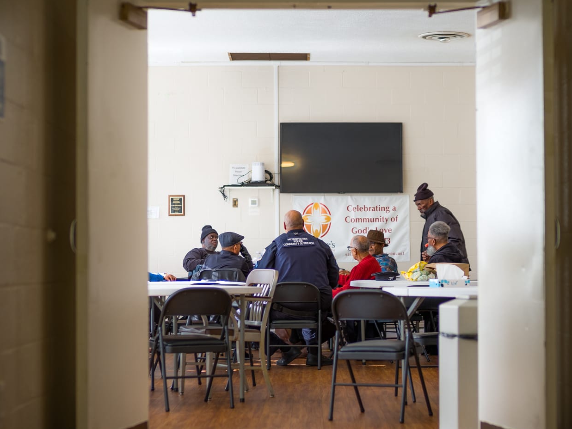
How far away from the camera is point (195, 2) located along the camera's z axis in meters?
3.61

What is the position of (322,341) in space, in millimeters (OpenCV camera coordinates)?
(330, 1128, 7108)

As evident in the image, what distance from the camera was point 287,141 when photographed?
8.93 m

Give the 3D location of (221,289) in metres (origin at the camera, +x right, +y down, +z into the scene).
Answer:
(-0.41, 0.48, 5.11)

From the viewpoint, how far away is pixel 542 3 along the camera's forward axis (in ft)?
10.2

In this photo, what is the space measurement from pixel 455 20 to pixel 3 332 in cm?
565

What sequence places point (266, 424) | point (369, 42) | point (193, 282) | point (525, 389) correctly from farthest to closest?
point (369, 42), point (193, 282), point (266, 424), point (525, 389)

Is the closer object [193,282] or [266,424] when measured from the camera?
[266,424]

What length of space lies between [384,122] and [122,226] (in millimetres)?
5868

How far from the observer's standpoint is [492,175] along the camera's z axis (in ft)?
11.4

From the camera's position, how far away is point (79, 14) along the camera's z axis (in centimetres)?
319

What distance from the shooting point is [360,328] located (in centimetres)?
699

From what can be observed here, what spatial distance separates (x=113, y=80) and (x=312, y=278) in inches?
143

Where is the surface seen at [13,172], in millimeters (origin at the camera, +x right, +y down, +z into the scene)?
(-951, -147, 2871)

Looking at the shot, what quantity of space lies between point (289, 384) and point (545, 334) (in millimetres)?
3206

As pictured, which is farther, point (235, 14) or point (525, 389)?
point (235, 14)

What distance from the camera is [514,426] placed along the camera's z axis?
3.25 metres

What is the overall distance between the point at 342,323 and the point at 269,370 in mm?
832

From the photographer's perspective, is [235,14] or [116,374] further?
[235,14]

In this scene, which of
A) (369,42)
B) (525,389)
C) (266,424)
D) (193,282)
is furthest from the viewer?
(369,42)

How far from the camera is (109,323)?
330 centimetres

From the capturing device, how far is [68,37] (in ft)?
11.7

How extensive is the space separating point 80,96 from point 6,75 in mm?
372
